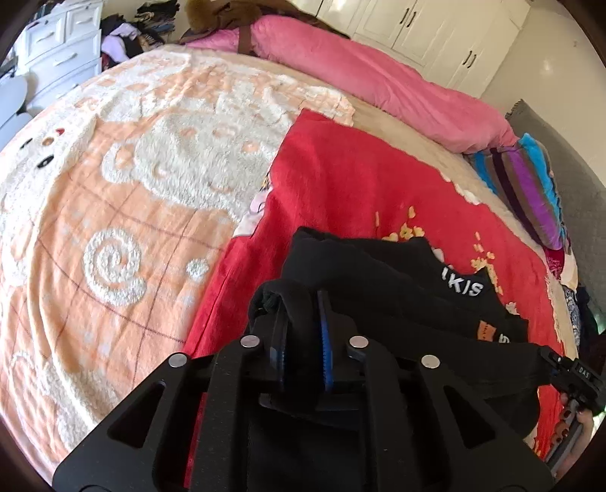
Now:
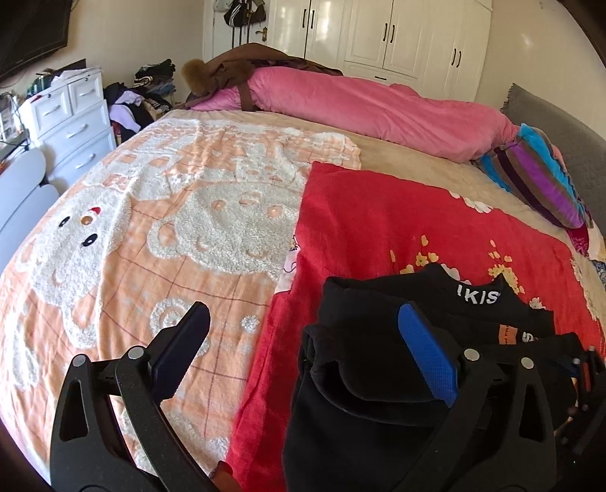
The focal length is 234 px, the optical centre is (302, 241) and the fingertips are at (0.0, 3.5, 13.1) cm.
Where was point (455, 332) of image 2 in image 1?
[439, 315]
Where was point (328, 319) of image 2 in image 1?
[297, 276]
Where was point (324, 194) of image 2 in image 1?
[311, 137]
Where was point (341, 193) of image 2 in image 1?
[329, 140]
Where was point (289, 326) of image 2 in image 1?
[245, 279]
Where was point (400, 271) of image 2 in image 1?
[382, 237]
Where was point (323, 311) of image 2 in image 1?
[289, 266]
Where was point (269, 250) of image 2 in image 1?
[235, 186]
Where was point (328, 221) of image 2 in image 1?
[310, 164]
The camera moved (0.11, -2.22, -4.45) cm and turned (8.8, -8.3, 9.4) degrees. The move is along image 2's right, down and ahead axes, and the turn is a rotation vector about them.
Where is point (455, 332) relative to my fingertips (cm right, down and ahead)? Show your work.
Same point in image 1: (439, 315)
Lens distortion: too large to triangulate
Depth by eye ≈ 18.7 cm
Right of the camera ≈ 15.5 cm
Down from the camera ≈ 9.3 cm
From the fingertips = (right, down, depth) - fingertips = (15.5, 9.3, 18.7) - (0.0, 3.5, 13.1) = (15.5, 5.8, 5.6) cm
Would the fingertips close on that exact spot? no
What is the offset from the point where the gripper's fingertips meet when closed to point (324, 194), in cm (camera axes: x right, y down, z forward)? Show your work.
Same point in image 1: (311, 137)
Lens distortion: too large to triangulate
Depth by eye ≈ 32.4 cm
Right of the camera = (x - centre x) × depth / focal length = (324 - 302) × 32.4 / 234 = 3.0 cm
Down from the camera = (y - centre y) × depth / focal length = (194 - 241) × 32.4 / 234 = -6.5 cm
From the fingertips = (right, down, depth) - fingertips = (3.0, -6.5, 32.4) - (0.0, 3.5, 13.1) = (3.0, -10.0, 19.3) cm
Would the fingertips close on that exact spot? no
